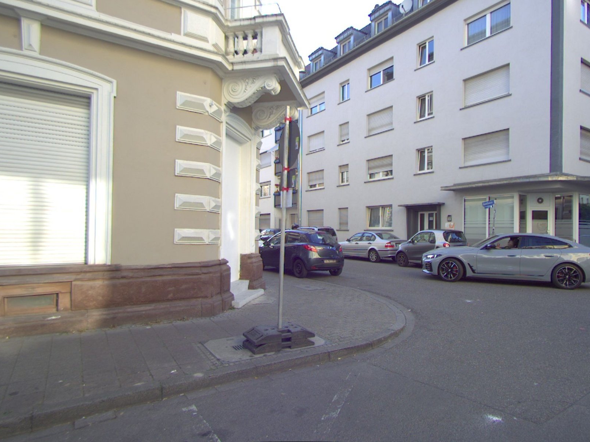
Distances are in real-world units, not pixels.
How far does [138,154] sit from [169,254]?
1.58 m

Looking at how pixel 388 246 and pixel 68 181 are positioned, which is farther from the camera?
pixel 388 246

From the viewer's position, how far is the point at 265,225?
110 ft

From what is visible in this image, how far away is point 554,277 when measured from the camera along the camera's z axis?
9705 millimetres

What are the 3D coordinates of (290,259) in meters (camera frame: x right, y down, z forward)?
(-0.14, 1.18, 11.58)

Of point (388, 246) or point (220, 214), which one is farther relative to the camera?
point (388, 246)

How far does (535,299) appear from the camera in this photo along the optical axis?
776 cm

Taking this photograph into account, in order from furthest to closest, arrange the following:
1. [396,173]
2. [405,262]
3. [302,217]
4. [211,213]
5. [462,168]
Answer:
1. [302,217]
2. [396,173]
3. [462,168]
4. [405,262]
5. [211,213]

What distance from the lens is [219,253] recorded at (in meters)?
6.74

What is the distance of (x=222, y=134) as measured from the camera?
6974 millimetres

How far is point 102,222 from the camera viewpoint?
5393 mm

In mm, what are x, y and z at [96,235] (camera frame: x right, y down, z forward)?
(-2907, 211, 5358)

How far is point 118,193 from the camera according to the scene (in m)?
5.49

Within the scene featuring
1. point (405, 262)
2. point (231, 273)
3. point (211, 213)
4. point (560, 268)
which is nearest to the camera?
point (211, 213)

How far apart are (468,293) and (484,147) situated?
404 inches

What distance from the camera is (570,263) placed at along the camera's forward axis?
956cm

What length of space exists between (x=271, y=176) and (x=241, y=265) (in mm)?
24732

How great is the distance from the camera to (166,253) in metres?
5.89

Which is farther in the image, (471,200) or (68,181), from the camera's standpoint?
(471,200)

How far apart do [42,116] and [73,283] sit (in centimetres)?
234

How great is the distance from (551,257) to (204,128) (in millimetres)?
9507

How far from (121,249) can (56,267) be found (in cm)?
84

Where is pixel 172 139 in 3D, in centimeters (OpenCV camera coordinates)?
(-199, -128, 594)
